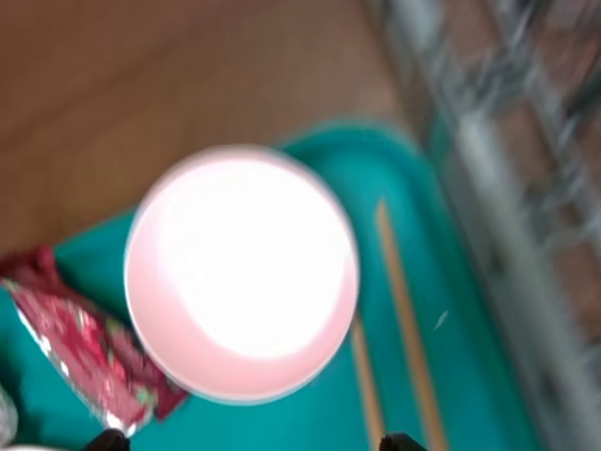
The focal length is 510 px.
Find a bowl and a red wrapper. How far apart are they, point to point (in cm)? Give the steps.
Bowl: at (241, 251), depth ~ 26.5 cm
Red wrapper: at (89, 344), depth ~ 27.7 cm
Difference across the image ~ 9.8 cm
Depth difference = 27.7 - 26.5 = 1.2 cm
Total distance = sqrt(difference across the image**2 + depth difference**2) = sqrt(9.8**2 + 1.2**2) = 9.9 cm
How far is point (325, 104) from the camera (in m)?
0.270
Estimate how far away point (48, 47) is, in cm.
32.1
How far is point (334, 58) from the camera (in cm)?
26.6
